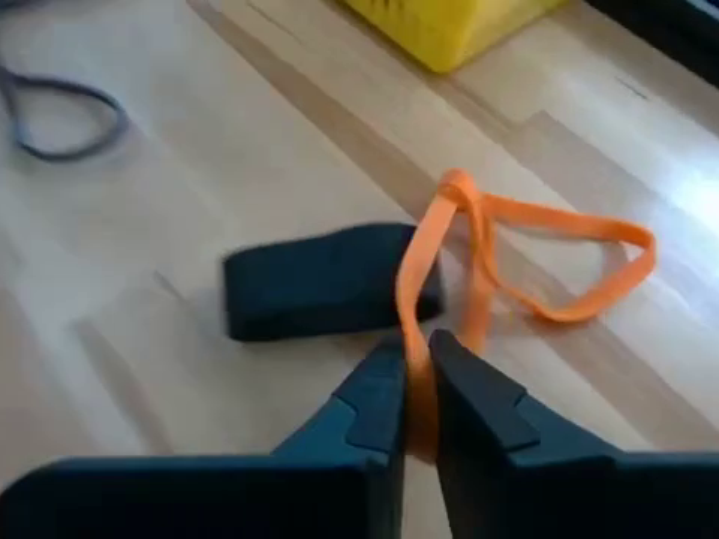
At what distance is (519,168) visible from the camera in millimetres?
158

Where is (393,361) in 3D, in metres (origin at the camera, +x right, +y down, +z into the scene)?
(0.006, 0.016, 0.086)

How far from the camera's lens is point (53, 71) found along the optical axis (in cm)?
15.8

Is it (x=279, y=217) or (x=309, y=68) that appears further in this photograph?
(x=309, y=68)

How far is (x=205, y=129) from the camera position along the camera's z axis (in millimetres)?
153

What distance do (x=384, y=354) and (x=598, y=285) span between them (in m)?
0.081

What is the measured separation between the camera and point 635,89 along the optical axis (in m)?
0.182

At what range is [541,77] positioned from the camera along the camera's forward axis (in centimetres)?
18.0

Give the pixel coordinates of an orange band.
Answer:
[544,256]

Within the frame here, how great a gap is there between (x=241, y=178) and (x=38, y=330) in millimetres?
65

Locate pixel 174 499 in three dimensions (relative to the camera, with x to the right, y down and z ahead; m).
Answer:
(-0.013, 0.016, 0.035)

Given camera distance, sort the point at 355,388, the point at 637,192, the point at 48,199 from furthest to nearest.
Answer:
the point at 637,192, the point at 48,199, the point at 355,388

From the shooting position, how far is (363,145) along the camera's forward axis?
0.156m

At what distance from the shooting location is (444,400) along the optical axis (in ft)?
0.273

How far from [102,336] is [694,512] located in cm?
12.1

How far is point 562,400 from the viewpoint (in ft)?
0.401

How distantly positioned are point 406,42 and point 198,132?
0.261ft

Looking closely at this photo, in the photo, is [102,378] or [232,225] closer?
[102,378]
